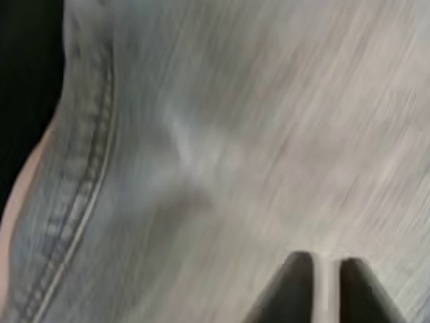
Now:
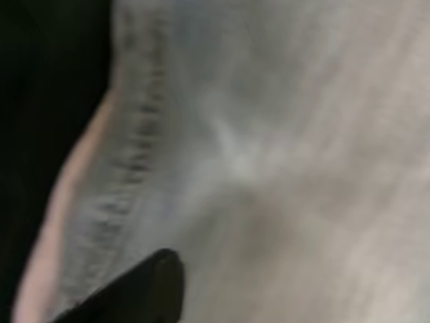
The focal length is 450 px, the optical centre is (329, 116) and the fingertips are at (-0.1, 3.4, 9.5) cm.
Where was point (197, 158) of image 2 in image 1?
[151, 168]
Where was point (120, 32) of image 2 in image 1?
[69, 41]
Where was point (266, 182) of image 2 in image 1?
[223, 190]
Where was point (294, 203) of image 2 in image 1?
[251, 210]
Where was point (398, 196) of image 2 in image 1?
[355, 200]
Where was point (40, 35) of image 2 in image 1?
out of view
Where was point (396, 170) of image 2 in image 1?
[352, 174]
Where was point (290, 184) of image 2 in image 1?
[246, 191]
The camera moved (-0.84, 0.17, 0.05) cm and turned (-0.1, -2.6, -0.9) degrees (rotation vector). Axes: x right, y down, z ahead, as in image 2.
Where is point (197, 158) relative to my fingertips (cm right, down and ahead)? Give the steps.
In image 1: (151, 168)
Lens distortion: small
Corrected for the turn = (151, 168) rotated by (0.1, 2.6, 0.9) degrees = (173, 164)
Disparity in x = 173 - 197 = -24 px
Pixels from centre = 173 - 329 = -156 px
Depth = (focal length * move right - pixels from centre * move ahead) / disparity = (450 * (-0.84) - (-156) * 0.05) / (-24) = (-378 - (-7.8)) / (-24) = -370.2 / (-24) = 15.4 cm
Right of the camera = (x - centre x) * depth / focal length = (197 - 329) * 15.4 / 450 = -4.5 cm
Down from the camera = (y - centre y) * depth / focal length = (158 - 116) * 15.4 / 450 = 1.4 cm
From the fingertips = (right, down, depth) - fingertips = (-4.5, 1.4, 15.4) - (-0.1, 3.4, 9.5) = (-4.4, -2.0, 5.9) cm
Between the fingers? no
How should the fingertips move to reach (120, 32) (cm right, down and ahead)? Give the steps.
In image 1: (69, 41)
Lens distortion: small
Corrected for the turn = (69, 41) rotated by (0.1, 2.6, 0.9) degrees = (97, 38)
Disparity in x = 97 - 120 = -23 px
Pixels from centre = 97 - 329 = -232 px
Depth = (focal length * move right - pixels from centre * move ahead) / disparity = (450 * (-0.84) - (-232) * 0.05) / (-23) = (-378 - (-11.6)) / (-23) = -366.4 / (-23) = 15.9 cm
Right of the camera = (x - centre x) * depth / focal length = (120 - 329) * 15.9 / 450 = -7.4 cm
Down from the camera = (y - centre y) * depth / focal length = (32 - 116) * 15.9 / 450 = -3.0 cm
From the fingertips = (right, down, depth) - fingertips = (-7.4, -3.0, 15.9) - (-0.1, 3.4, 9.5) = (-7.3, -6.4, 6.4) cm
Between the fingers? no
